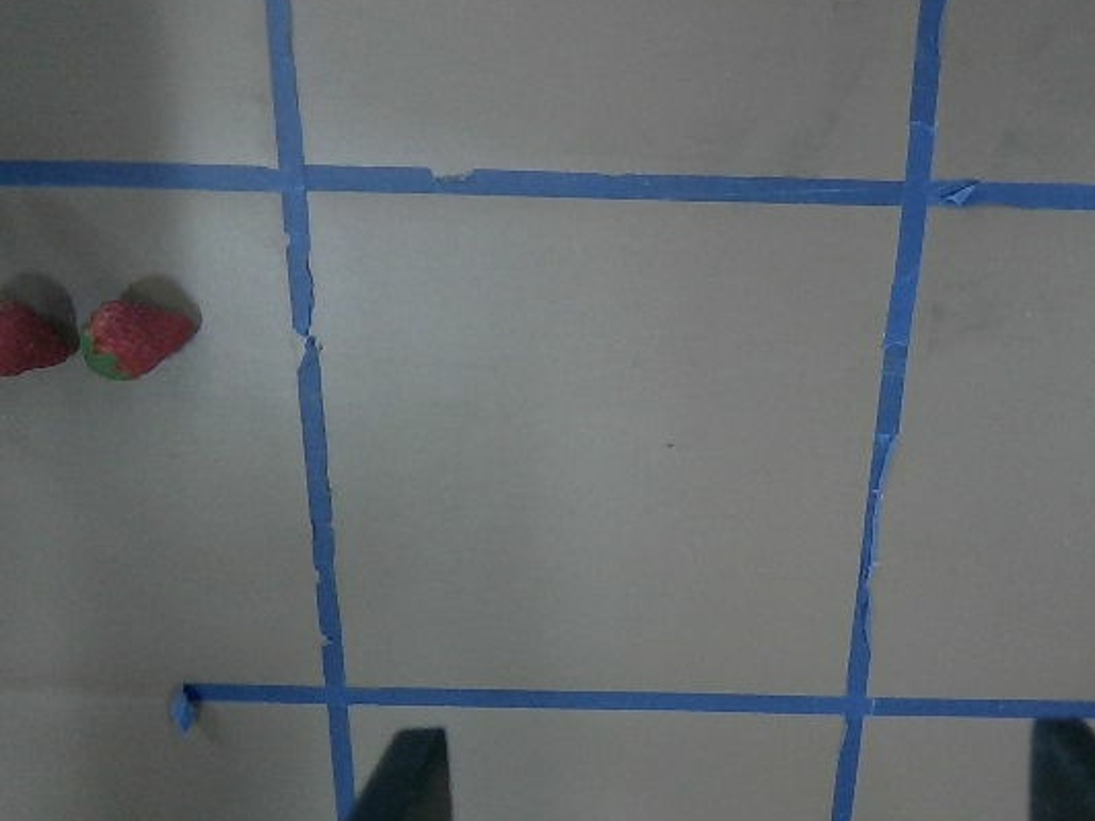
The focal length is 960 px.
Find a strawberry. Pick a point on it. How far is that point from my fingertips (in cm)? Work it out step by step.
Where the fingertips would meet: pixel (734, 746), depth ≈ 16.0 cm
Strawberry: pixel (130, 338), depth ≈ 36.4 cm
Ahead = object depth − fingertip depth = 36.4 − 16.0 = 20.4 cm
Right of the fingertips ≈ -21.5 cm
Down from the fingertips ≈ -8.2 cm
Straight-line distance = √(ahead² + right² + down²) = √(20.4² + (-21.5)² + (-8.2)²) = 30.8 cm
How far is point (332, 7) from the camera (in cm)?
35.2
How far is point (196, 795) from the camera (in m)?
0.47
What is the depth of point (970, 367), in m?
0.40
